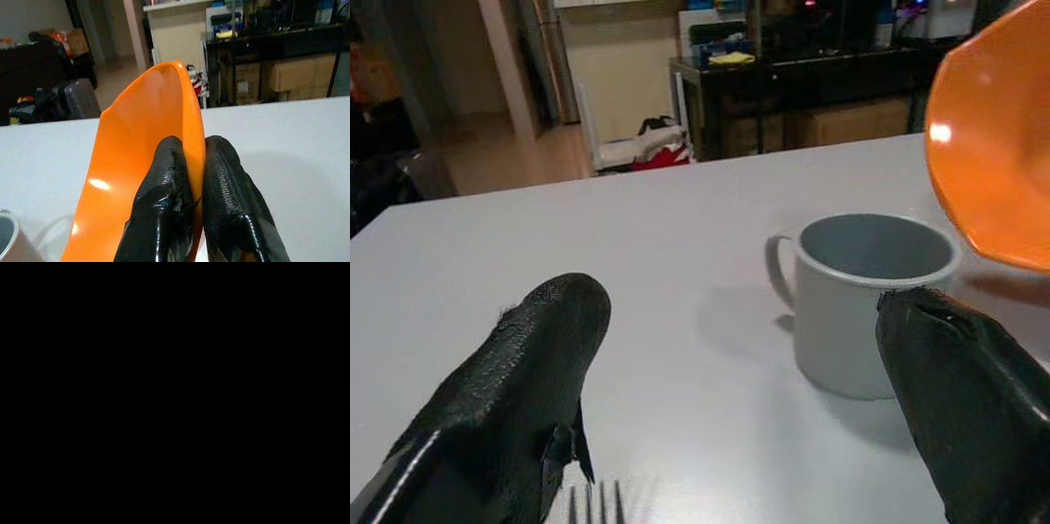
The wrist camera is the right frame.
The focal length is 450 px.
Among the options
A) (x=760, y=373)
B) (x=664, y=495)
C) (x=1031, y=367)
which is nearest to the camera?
(x=1031, y=367)

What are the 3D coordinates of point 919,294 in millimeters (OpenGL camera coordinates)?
(44, -6, -89)

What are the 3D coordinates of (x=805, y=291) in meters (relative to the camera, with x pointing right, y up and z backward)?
(0.053, -0.014, -0.229)

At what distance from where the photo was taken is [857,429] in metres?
0.224

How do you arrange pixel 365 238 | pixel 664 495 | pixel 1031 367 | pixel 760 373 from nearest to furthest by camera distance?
pixel 1031 367, pixel 664 495, pixel 760 373, pixel 365 238

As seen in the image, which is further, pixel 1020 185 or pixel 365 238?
pixel 365 238

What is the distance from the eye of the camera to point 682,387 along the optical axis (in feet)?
0.847

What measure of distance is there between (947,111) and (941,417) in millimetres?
312

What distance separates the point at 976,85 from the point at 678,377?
0.291 meters

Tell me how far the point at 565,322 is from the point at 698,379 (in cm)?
19.6

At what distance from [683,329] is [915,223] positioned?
0.158 metres

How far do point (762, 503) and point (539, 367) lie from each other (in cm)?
16.6

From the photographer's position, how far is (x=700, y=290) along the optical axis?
1.116 feet

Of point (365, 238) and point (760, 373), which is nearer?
point (760, 373)

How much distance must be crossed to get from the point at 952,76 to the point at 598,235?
32.8 cm

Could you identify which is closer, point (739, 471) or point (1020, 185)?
point (739, 471)

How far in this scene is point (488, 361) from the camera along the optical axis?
2.55 inches

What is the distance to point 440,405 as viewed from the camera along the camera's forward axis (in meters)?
0.061

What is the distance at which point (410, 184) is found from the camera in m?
1.166

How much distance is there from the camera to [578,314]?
0.276 feet

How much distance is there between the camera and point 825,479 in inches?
7.96

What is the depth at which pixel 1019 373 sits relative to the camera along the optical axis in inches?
2.49

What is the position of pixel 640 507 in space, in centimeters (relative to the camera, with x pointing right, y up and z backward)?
(-2.8, -10.9, -19.8)
